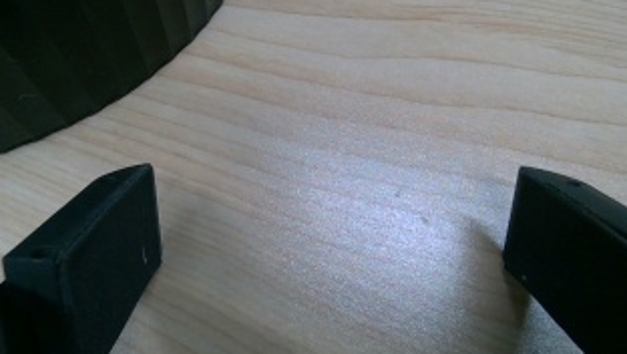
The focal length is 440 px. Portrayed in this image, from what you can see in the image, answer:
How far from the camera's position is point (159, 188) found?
0.107m

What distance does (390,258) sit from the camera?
102 mm

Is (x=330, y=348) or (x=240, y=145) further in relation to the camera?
(x=240, y=145)

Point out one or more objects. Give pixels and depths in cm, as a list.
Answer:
- ribbed bin wall [41, 17]: 8.6 cm

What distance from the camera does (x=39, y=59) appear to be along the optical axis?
0.303ft

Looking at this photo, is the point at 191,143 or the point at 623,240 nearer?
the point at 623,240

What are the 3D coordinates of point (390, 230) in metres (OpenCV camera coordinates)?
(0.018, 0.013, 0.105)

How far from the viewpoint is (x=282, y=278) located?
0.324ft

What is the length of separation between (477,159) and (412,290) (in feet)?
0.128

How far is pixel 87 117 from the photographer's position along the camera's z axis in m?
0.115

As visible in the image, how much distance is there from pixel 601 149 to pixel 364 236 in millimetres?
69

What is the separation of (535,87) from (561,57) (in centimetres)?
1.6

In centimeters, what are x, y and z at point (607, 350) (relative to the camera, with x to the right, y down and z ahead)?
(4.4, 2.6, 6.8)

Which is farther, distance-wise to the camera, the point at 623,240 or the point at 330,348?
the point at 330,348

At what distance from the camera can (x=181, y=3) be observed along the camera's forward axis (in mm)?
115

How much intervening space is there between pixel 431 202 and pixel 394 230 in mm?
12

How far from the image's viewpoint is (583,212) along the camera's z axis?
0.071m

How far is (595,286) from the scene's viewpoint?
0.070 meters
